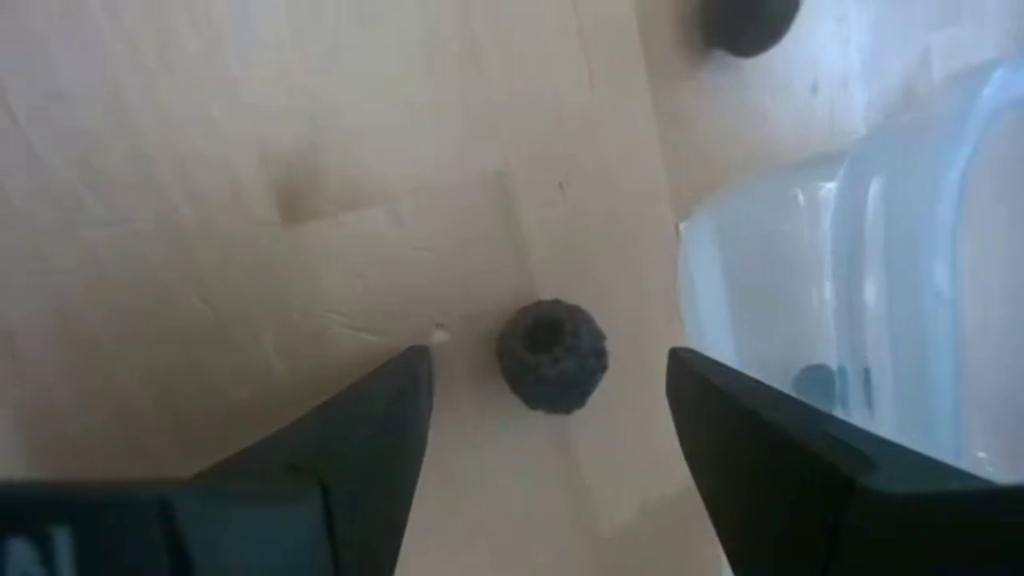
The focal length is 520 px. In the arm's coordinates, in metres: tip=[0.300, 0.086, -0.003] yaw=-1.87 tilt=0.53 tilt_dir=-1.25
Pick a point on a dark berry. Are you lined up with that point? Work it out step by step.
Dark berry: pixel (552, 356)
Where the gripper would land: (560, 373)
Gap right in the picture ≈ -0.001 m
Gap up in the picture ≈ 0.004 m
Picture right, in the arm's axes = (cos(yaw), sin(yaw)) = (cos(-1.87), sin(-1.87)) = (-0.295, -0.956)
Picture up, in the arm's axes = (-sin(yaw), cos(yaw)) = (0.956, -0.295)
Move = gap right × picture right + gap up × picture up = -0.001 × (-0.295, -0.956) + 0.004 × (0.956, -0.295) = (0.004, 0.000) m
New position = tip + move = (0.300, 0.086) + (0.004, 0.000) = (0.304, 0.086) m
Distance to move = √(0.004² + 0.000²) = 0.004 m
Lined up (within 0.02 m)? 0.004 < 0.02, so yes
